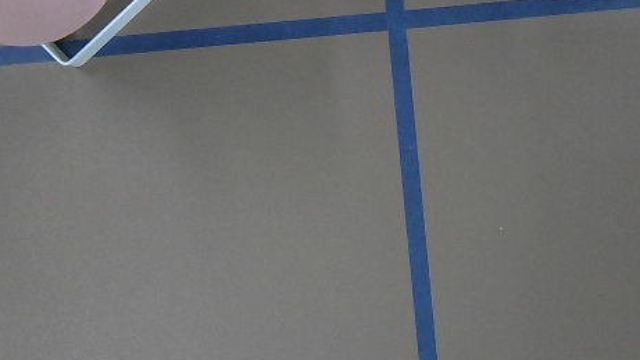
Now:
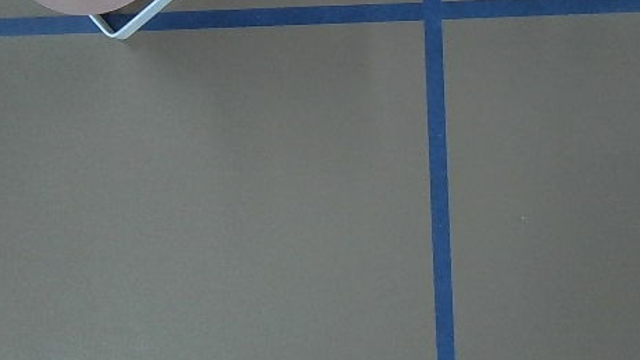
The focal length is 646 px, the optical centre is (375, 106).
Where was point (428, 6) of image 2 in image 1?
[391, 15]
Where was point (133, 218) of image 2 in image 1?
[99, 251]
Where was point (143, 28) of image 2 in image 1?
[98, 54]
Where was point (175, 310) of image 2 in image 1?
[148, 343]
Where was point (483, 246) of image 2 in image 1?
[462, 260]
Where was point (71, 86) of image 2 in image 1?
[27, 118]
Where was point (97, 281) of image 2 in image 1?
[66, 317]
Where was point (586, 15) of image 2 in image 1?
[554, 17]
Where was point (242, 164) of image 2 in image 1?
[208, 189]
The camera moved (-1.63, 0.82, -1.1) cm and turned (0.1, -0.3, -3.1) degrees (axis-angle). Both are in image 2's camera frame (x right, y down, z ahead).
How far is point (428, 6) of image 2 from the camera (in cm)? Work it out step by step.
In image 1: (391, 15)
Lens distortion: small
Corrected for the turn = (391, 15) rotated by (-0.1, 0.3, 3.1) degrees = (399, 17)
Parallax in x = 399 - 428 = -29 px
Pixels from centre = 399 - 375 = 24 px
Depth = (focal length × move right - pixels from centre × move ahead) / parallax = (646 × (-1.63) - 24 × (-1.1)) / (-29) = (-1052.98 - (-26.4)) / (-29) = -1026.58 / (-29) = 35.4 cm
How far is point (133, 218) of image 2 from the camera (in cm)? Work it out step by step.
In image 1: (99, 251)
Lens distortion: small
Corrected for the turn = (99, 251) rotated by (-0.1, 0.3, 3.1) degrees = (95, 237)
Parallax in x = 95 - 133 = -38 px
Pixels from centre = 95 - 375 = -280 px
Depth = (focal length × move right - pixels from centre × move ahead) / parallax = (646 × (-1.63) - (-280) × (-1.1)) / (-38) = (-1052.98 - 308) / (-38) = -1360.98 / (-38) = 35.8 cm
